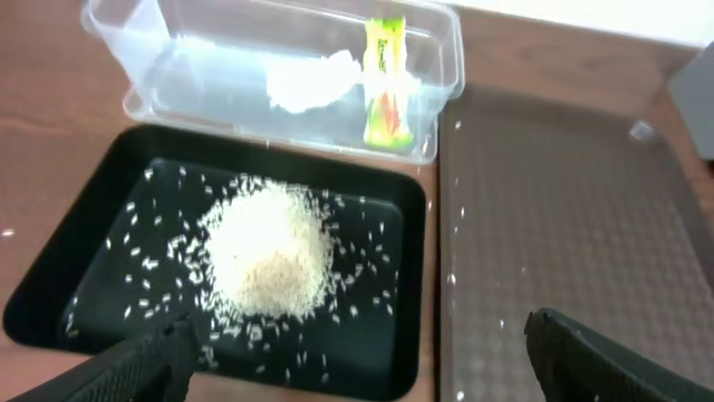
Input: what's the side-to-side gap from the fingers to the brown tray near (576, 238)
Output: 22.1 centimeters to the right
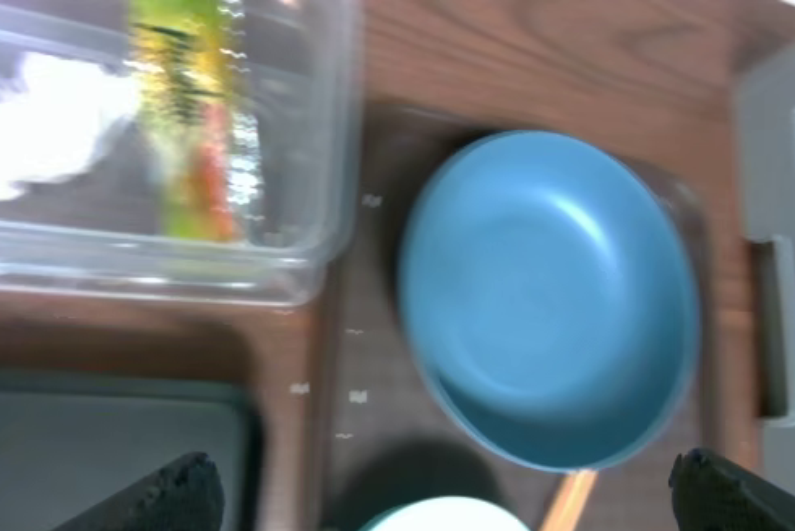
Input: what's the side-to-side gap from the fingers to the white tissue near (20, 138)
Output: 18.7 centimeters to the left
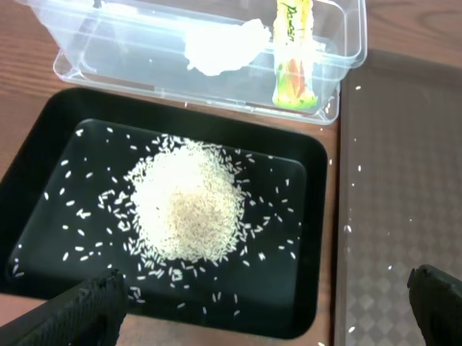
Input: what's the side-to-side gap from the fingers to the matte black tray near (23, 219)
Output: 21.5 centimeters to the left
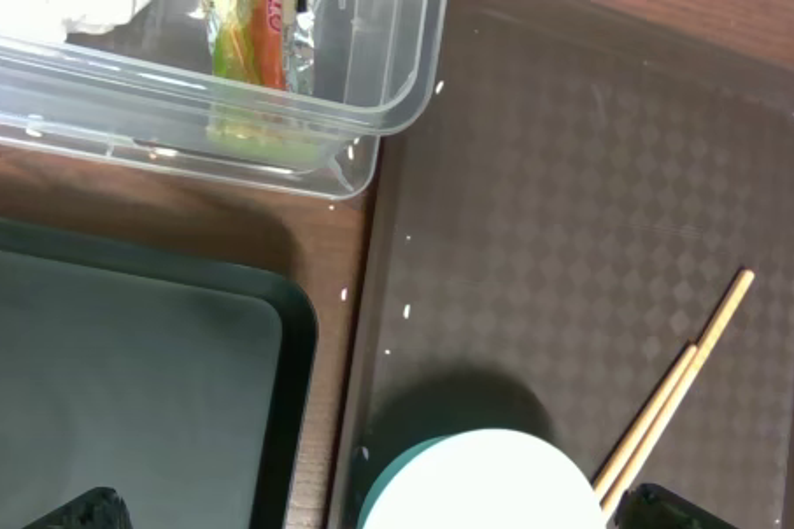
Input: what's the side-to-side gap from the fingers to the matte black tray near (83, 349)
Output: 12.5 centimeters to the left
